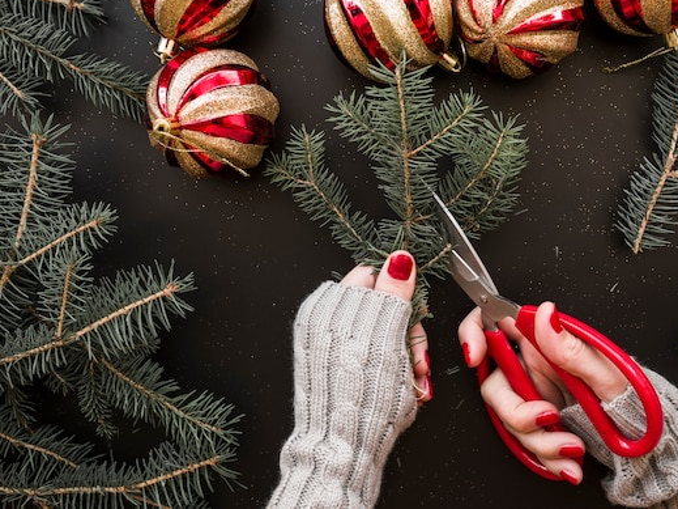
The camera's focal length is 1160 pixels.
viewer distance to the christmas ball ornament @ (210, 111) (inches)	24.2
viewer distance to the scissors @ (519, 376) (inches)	25.5
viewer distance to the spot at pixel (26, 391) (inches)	26.9
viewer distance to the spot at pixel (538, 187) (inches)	26.8
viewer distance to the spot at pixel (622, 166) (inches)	26.8
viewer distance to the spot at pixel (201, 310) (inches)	27.1
